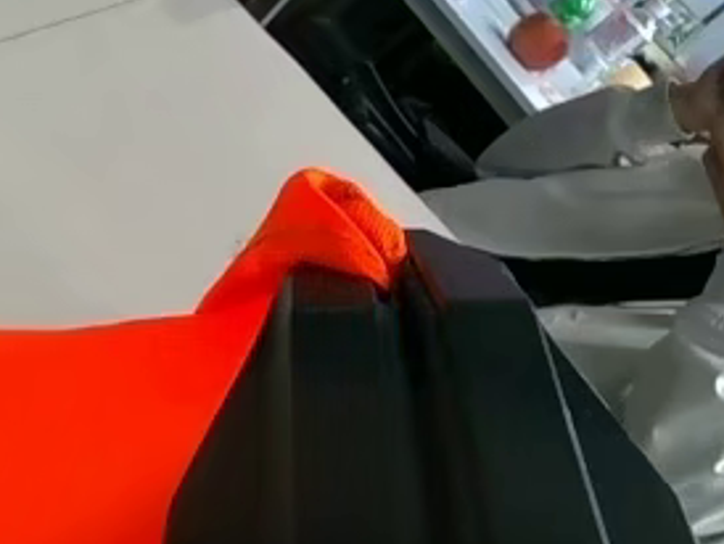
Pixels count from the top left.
real distance the surface at (598, 154) to the surface at (669, 167) (cm) = 7.7
nearer the camera, the surface at (302, 257) or the surface at (669, 167) = surface at (302, 257)
camera-to-surface at (622, 307) distance (cm) = 101.1
the surface at (508, 93) z distance from camera (cm) = 138.0
